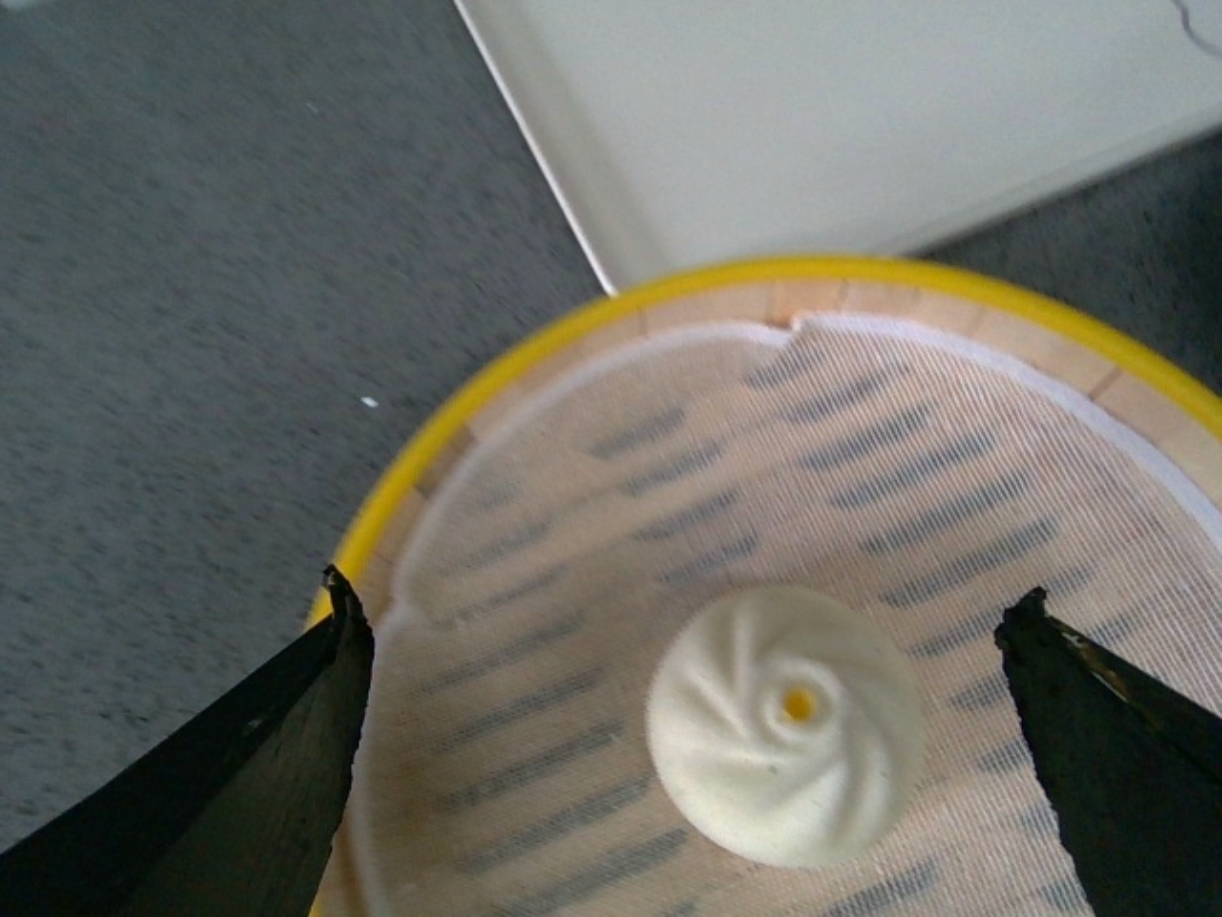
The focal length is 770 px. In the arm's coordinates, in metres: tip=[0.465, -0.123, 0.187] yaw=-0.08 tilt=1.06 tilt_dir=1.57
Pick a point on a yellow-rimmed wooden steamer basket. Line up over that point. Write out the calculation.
Yellow-rimmed wooden steamer basket: pixel (923, 444)
Where the gripper would land: (691, 726)
Gap right in the image ≈ 0.063 m
Gap up in the image ≈ 0.074 m
Image right, in the arm's axes = (cos(yaw), sin(yaw)) = (cos(-0.08), sin(-0.08)) = (0.997, -0.080)
Image up, in the arm's axes = (-sin(yaw), cos(yaw)) = (0.080, 0.997)
Move = gap right · image right + gap up · image up = 0.063 · (0.997, -0.080) + 0.074 · (0.080, 0.997) = (0.069, 0.069) m
Goal = tip + move = (0.465, -0.123) + (0.069, 0.069) = (0.534, -0.054) m
Distance to move = √(0.069² + 0.069²) = 0.098 m
Lined up before moving (within 0.02 m)? 0.098 ≥ 0.02, so no
